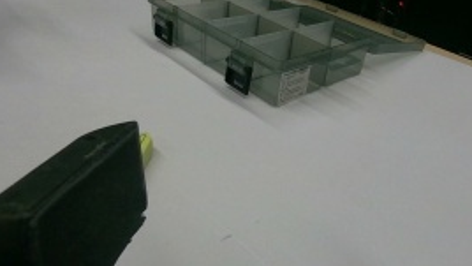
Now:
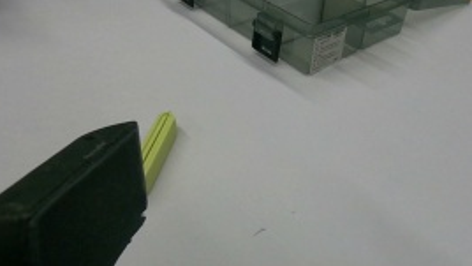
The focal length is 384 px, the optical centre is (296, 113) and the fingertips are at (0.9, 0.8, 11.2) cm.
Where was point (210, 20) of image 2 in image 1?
[187, 57]
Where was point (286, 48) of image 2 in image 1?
[256, 83]
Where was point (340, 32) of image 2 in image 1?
[305, 69]
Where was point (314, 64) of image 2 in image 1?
[281, 97]
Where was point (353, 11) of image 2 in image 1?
[316, 51]
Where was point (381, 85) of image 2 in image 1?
[342, 117]
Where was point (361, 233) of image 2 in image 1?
[319, 242]
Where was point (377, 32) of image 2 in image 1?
[337, 70]
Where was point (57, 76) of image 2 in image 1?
[40, 102]
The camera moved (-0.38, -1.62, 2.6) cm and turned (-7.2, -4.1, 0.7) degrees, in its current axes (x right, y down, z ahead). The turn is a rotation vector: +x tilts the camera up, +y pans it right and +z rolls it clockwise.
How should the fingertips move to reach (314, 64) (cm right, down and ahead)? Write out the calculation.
Match in image 1: (281, 97)
Lens distortion: small
With the camera's turn undone = (281, 97) rotated by (7.2, 4.1, -0.7) degrees = (308, 48)
Parallax in y = 48 - 64 = -16 px
Pixels from centre = 48 - 113 = -65 px
Depth = (focal length × move down - pixels from centre × move ahead) / parallax = (384 × (-1.62) - (-65) × 2.6) / (-16) = (-622.08 - (-169)) / (-16) = -453.08 / (-16) = 28.3 cm
Right of the camera = (x - centre x) × depth / focal length = (314 - 296) × 28.3 / 384 = 1.3 cm
Down from the camera = (y - centre y) × depth / focal length = (64 - 113) × 28.3 / 384 = -3.6 cm
Offset = (right, down, depth) - fingertips = (1.3, -3.6, 28.3) - (0.9, 0.8, 11.2) = (0.4, -4.4, 17.1) cm
If I closed now, would that point be between the fingertips? no
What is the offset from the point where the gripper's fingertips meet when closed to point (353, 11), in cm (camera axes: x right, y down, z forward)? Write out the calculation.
Match in image 1: (316, 51)
Lens distortion: small
With the camera's turn undone = (316, 51) rotated by (7.2, 4.1, -0.7) degrees = (344, -1)
Parallax in y = -1 - 11 = -12 px
Pixels from centre = -1 - 113 = -114 px
Depth = (focal length × move down - pixels from centre × move ahead) / parallax = (384 × (-1.62) - (-114) × 2.6) / (-12) = (-622.08 - (-296.4)) / (-12) = -325.68 / (-12) = 27.1 cm
Right of the camera = (x - centre x) × depth / focal length = (353 - 296) × 27.1 / 384 = 4.0 cm
Down from the camera = (y - centre y) × depth / focal length = (11 - 113) × 27.1 / 384 = -7.2 cm
Offset = (right, down, depth) - fingertips = (4.0, -7.2, 27.1) - (0.9, 0.8, 11.2) = (3.1, -8.0, 15.9) cm
If I closed now, would that point be between the fingertips? no
